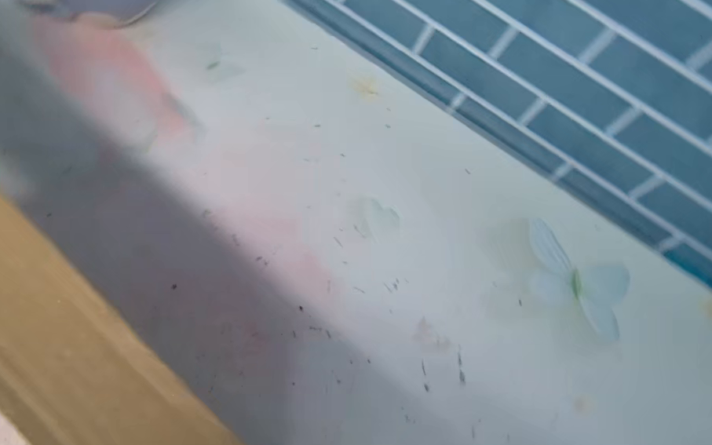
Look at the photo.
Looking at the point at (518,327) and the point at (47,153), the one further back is the point at (518,327).
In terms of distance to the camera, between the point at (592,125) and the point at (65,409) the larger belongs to the point at (592,125).
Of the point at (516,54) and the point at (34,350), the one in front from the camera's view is the point at (34,350).
